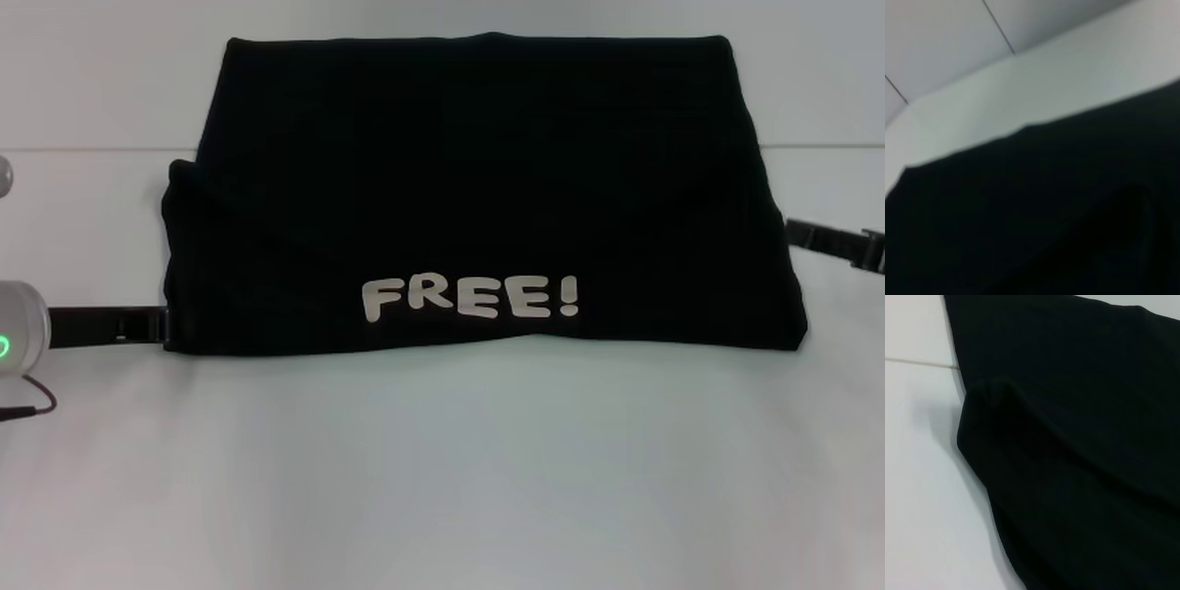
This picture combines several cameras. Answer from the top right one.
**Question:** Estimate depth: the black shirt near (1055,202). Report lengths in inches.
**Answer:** 16.2 inches

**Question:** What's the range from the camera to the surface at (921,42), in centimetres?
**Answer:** 102.6 centimetres

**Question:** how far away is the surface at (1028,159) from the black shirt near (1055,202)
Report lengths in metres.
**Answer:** 0.116 metres

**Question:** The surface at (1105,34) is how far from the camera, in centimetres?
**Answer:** 76.6 centimetres

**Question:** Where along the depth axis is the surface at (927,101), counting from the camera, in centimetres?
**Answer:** 107.5 centimetres

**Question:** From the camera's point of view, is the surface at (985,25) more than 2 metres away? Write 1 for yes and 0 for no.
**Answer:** 0

